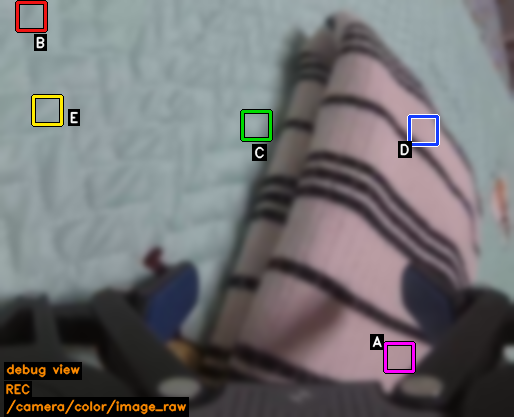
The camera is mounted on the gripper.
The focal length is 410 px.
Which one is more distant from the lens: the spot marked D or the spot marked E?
The spot marked D is the farther one.
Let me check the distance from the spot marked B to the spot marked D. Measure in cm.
About 20.1 cm, straight-line.
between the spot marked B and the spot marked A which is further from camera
The spot marked A lies farther out.
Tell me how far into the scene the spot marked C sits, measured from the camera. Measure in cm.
Depth: 20.1 cm.
